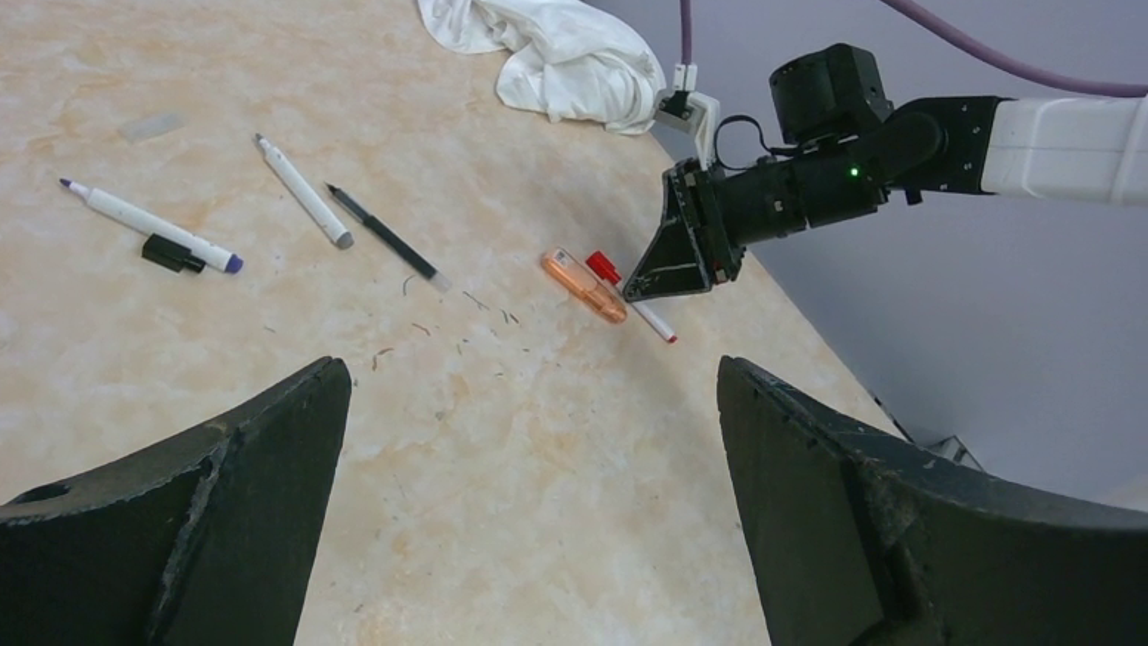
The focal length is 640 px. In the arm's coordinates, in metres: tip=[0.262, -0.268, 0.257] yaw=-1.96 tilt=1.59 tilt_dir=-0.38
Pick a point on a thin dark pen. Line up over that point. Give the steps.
Thin dark pen: at (392, 237)
Spot straight below the gripper: (314, 624)
Error right in the picture ≈ -0.005 m (measured in the arm's xy plane; from this camera angle, the point appears right of the landing spot)
Error up in the picture ≈ 0.260 m
Picture right, in the arm's axes = (cos(yaw), sin(yaw)) = (cos(-1.96), sin(-1.96)) = (-0.379, -0.925)
Picture up, in the arm's axes = (-sin(yaw), cos(yaw)) = (0.925, -0.379)
Move = error right × picture right + error up × picture up = -0.005 × (-0.379, -0.925) + 0.260 × (0.925, -0.379) = (0.242, -0.094) m
Goal = tip + move = (0.262, -0.268) + (0.242, -0.094) = (0.504, -0.362) m
Length of the move = √(0.242² + (-0.094)²) = 0.260 m
Lined up already (within 0.02 m)? 0.260 ≥ 0.02, so no
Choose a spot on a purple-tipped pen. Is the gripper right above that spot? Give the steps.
Purple-tipped pen: at (151, 226)
Spot straight below the gripper: (314, 624)
Error right in the picture ≈ -0.148 m
Error up in the picture ≈ 0.200 m
Picture right, in the arm's axes = (cos(yaw), sin(yaw)) = (cos(-1.96), sin(-1.96)) = (-0.379, -0.925)
Picture up, in the arm's axes = (-sin(yaw), cos(yaw)) = (0.925, -0.379)
Move = error right × picture right + error up × picture up = -0.148 × (-0.379, -0.925) + 0.200 × (0.925, -0.379) = (0.241, 0.061) m
Goal = tip + move = (0.262, -0.268) + (0.241, 0.061) = (0.503, -0.207) m
Length of the move = √(0.241² + 0.061²) = 0.249 m
Lined up (within 0.02 m)? 0.249 ≥ 0.02, so no
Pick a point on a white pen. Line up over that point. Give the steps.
White pen: at (303, 191)
Spot straight below the gripper: (314, 624)
Error right in the picture ≈ -0.073 m
Error up in the picture ≈ 0.271 m
Picture right, in the arm's axes = (cos(yaw), sin(yaw)) = (cos(-1.96), sin(-1.96)) = (-0.379, -0.925)
Picture up, in the arm's axes = (-sin(yaw), cos(yaw)) = (0.925, -0.379)
Move = error right × picture right + error up × picture up = -0.073 × (-0.379, -0.925) + 0.271 × (0.925, -0.379) = (0.278, -0.035) m
Goal = tip + move = (0.262, -0.268) + (0.278, -0.035) = (0.540, -0.303) m
Length of the move = √(0.278² + (-0.035)²) = 0.280 m
Lined up already (within 0.02 m)? 0.280 ≥ 0.02, so no
